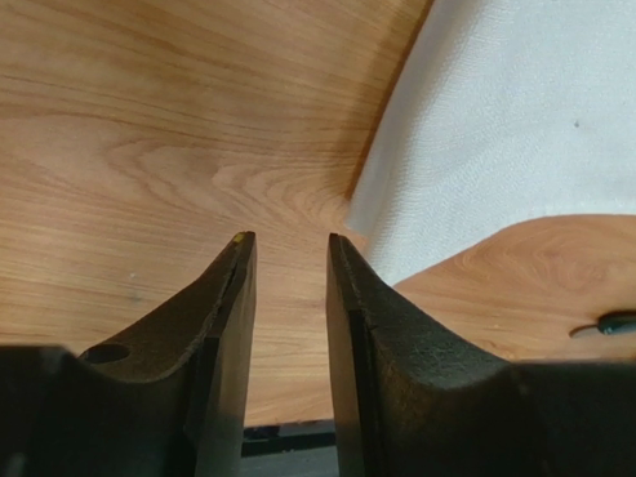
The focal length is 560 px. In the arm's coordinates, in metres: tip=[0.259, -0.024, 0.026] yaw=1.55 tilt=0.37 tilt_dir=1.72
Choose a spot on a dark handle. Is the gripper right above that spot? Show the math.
Dark handle: at (616, 324)
Going straight down, the gripper lands at: (258, 172)
Error right in the picture ≈ 0.262 m
Error up in the picture ≈ -0.247 m
Picture right, in the arm's axes = (cos(yaw), sin(yaw)) = (cos(1.55), sin(1.55)) = (0.021, 1.000)
Picture up, in the arm's axes = (-sin(yaw), cos(yaw)) = (-1.000, 0.021)
Move = error right · picture right + error up · picture up = 0.262 · (0.021, 1.000) + (-0.247) · (-1.000, 0.021) = (0.253, 0.257) m
New position = tip + move = (0.259, -0.024) + (0.253, 0.257) = (0.512, 0.233) m
Length of the move = √(0.253² + 0.257²) = 0.361 m
Lined up (within 0.02 m)? 0.361 ≥ 0.02, so no
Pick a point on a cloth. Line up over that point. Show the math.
Cloth: at (616, 89)
Going straight down, the gripper lands at: (258, 172)
Error right in the picture ≈ 0.133 m
Error up in the picture ≈ 0.000 m
Picture right, in the arm's axes = (cos(yaw), sin(yaw)) = (cos(1.55), sin(1.55)) = (0.021, 1.000)
Picture up, in the arm's axes = (-sin(yaw), cos(yaw)) = (-1.000, 0.021)
Move = error right · picture right + error up · picture up = 0.133 · (0.021, 1.000) + 0.000 · (-1.000, 0.021) = (0.003, 0.133) m
New position = tip + move = (0.259, -0.024) + (0.003, 0.133) = (0.262, 0.109) m
Length of the move = √(0.003² + 0.133²) = 0.133 m
Lined up already (within 0.02 m)? 0.133 ≥ 0.02, so no
